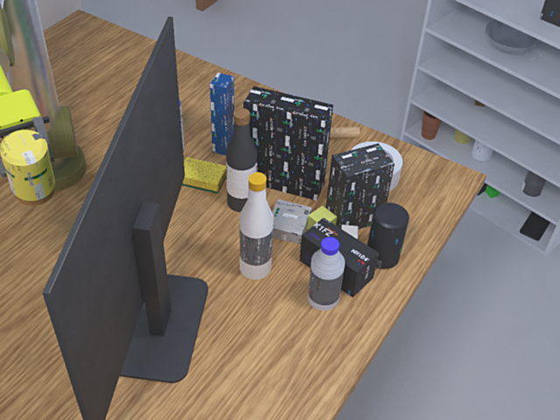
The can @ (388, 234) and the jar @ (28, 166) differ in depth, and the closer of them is the jar.
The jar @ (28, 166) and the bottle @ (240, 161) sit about 0.45m from each other.
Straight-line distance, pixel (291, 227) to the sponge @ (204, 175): 0.23m.
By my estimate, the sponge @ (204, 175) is 1.50m from the camera.
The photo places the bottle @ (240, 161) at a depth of 1.37m.
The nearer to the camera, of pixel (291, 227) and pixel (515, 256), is pixel (291, 227).
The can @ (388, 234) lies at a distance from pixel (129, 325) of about 0.49m.
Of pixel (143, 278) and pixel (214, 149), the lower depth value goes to pixel (143, 278).
